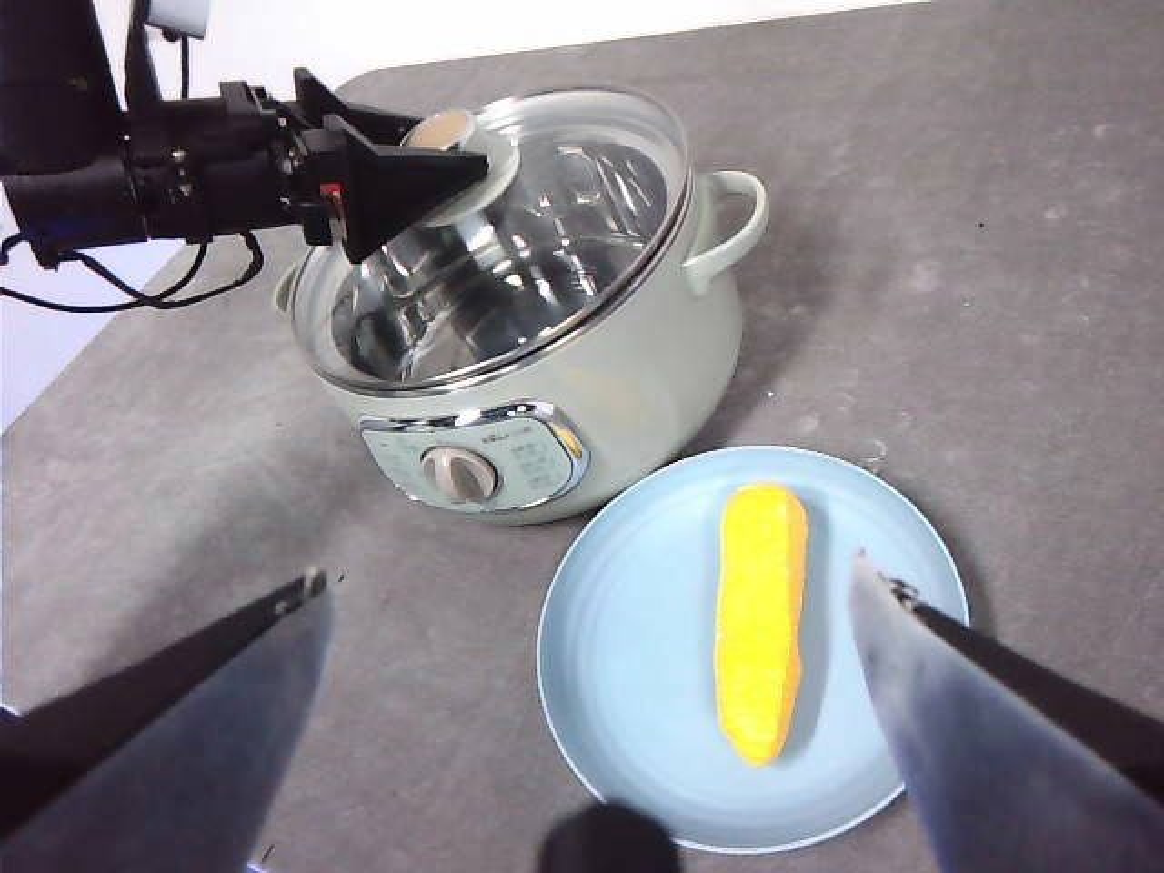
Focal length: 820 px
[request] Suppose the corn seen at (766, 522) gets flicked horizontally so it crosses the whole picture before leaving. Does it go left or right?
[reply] left
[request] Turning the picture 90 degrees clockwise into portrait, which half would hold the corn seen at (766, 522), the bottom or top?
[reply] bottom
